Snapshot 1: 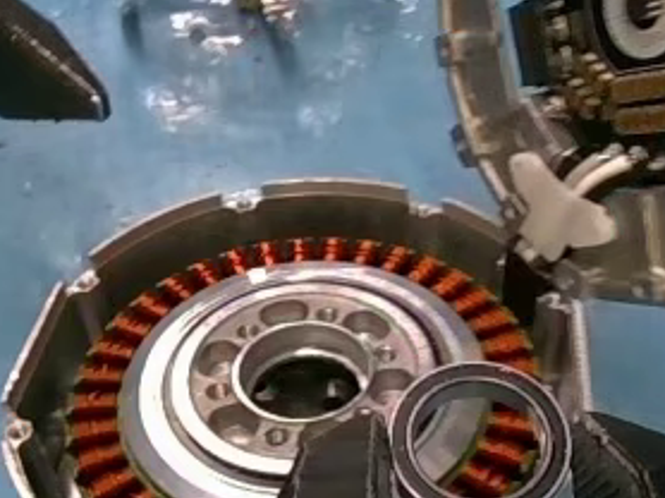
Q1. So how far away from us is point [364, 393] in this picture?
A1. 15.5 cm.

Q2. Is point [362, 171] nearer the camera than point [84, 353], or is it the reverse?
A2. Point [84, 353].

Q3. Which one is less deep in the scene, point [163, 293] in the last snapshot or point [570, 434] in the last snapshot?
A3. Point [570, 434] in the last snapshot.

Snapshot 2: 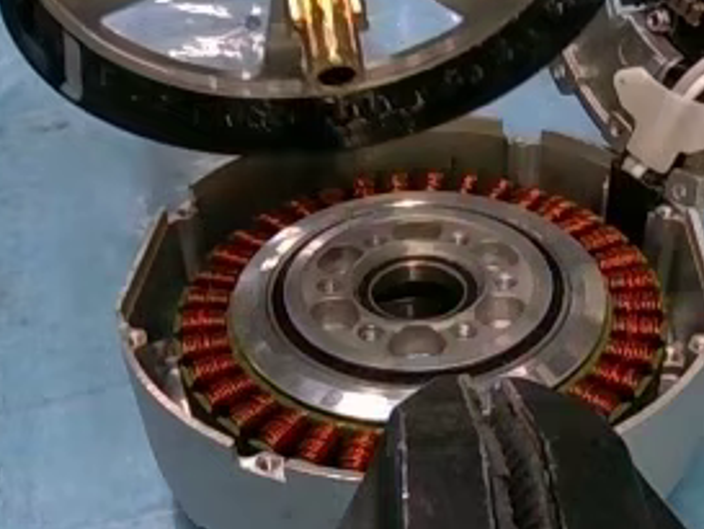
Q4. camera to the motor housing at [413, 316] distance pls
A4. 16.5 cm.

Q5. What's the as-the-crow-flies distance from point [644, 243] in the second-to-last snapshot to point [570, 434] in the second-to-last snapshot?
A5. 5.6 cm.

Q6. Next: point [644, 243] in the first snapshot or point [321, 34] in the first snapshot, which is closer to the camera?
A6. Point [644, 243] in the first snapshot.

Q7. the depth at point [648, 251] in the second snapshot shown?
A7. 17.8 cm.

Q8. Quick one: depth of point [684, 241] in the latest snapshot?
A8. 16.8 cm.

